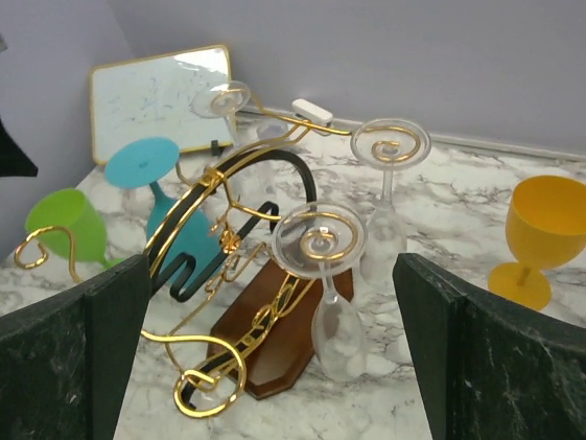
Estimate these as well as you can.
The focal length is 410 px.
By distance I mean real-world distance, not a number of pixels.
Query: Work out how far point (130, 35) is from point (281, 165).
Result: 0.485 m.
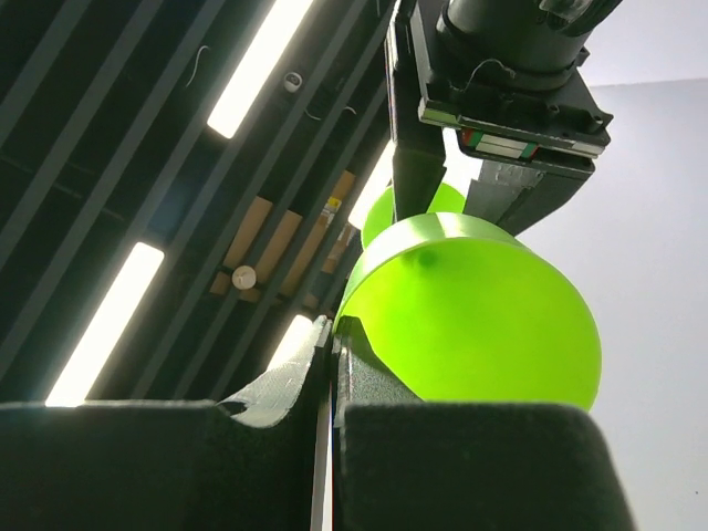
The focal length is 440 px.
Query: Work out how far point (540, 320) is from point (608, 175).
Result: 0.754 m.
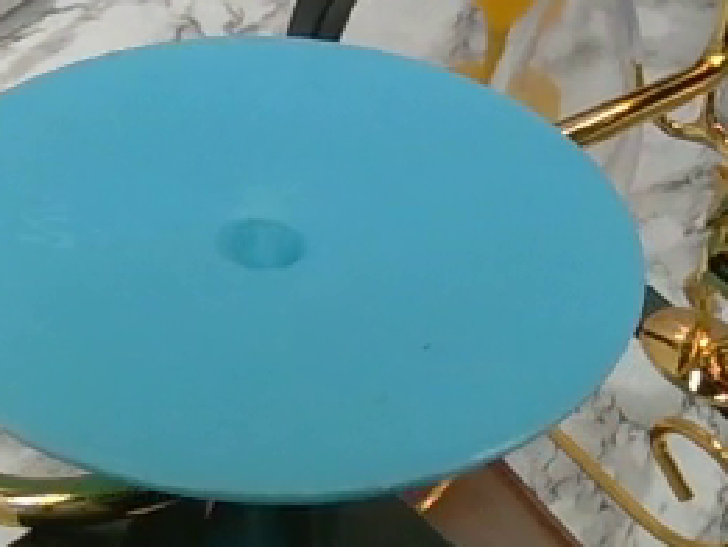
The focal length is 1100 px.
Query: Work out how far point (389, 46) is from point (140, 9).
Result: 0.141 m.
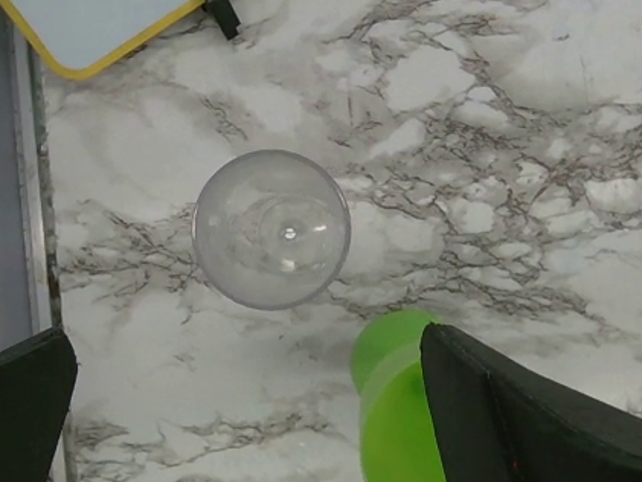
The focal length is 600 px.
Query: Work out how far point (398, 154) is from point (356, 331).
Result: 0.122 m.
